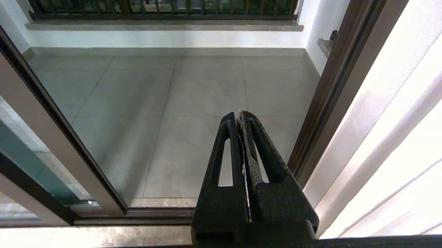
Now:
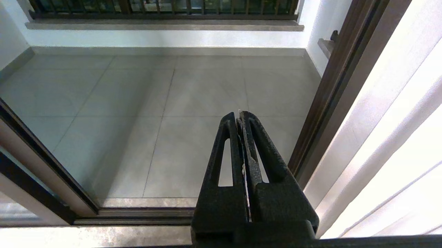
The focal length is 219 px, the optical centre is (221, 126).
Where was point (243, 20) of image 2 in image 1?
[243, 21]
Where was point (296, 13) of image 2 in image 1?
[295, 13]
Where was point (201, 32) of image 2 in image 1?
[201, 32]
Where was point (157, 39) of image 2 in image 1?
[157, 39]
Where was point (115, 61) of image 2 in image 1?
[115, 61]
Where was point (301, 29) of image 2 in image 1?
[301, 29]
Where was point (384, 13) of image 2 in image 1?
[382, 12]
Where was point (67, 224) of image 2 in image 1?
[67, 224]
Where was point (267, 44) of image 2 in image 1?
[267, 44]
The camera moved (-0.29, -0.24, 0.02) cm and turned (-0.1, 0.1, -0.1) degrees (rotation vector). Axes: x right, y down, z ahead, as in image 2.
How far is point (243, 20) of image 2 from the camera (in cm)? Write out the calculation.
Same point in image 1: (243, 21)
Lens distortion: small
With the camera's turn undone = (243, 21) rotated by (0.1, -0.1, 0.1) degrees = (243, 21)
Disparity in y = 21 - 20 = 1 px, too small to triangulate
Depth by eye ≈ 198.6 cm
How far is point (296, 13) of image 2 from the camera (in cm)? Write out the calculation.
Same point in image 1: (295, 13)
Lens distortion: small
With the camera's turn undone = (295, 13) rotated by (0.1, -0.1, 0.1) degrees = (295, 13)
Disparity in x = 295 - 296 = -1 px, too small to triangulate
Depth by eye ≈ 195.9 cm
